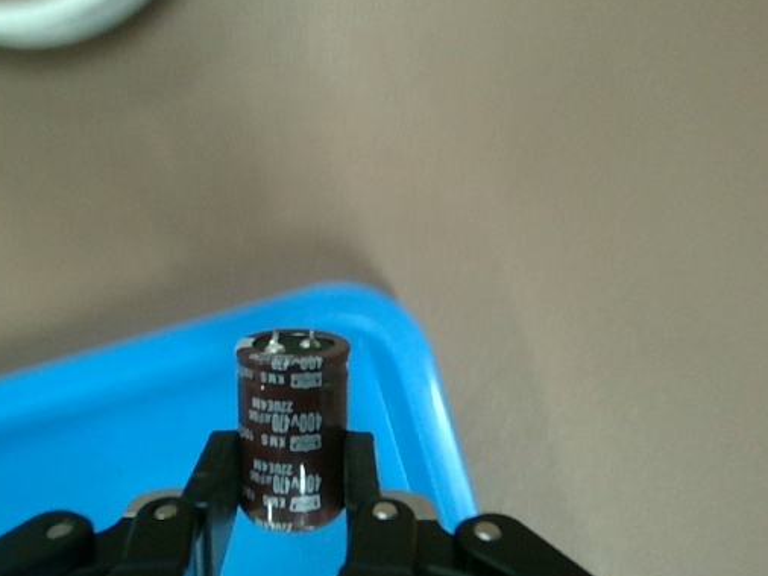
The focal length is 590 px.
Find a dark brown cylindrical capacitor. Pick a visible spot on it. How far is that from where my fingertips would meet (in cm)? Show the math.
Where the fingertips would meet: at (289, 487), depth ~ 16.4 cm
Dark brown cylindrical capacitor: at (289, 426), depth ~ 14.7 cm
Forward = object depth - fingertip depth = 14.7 - 16.4 = -1.7 cm
Right of the fingertips ~ 0.1 cm
Down from the fingertips ~ -2.2 cm
Distance = sqrt(forward**2 + right**2 + down**2) = sqrt((-1.7)**2 + 0.1**2 + (-2.2)**2) = 2.8 cm
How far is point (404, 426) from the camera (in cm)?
24.0
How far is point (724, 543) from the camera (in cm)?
25.0
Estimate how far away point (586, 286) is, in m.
0.245
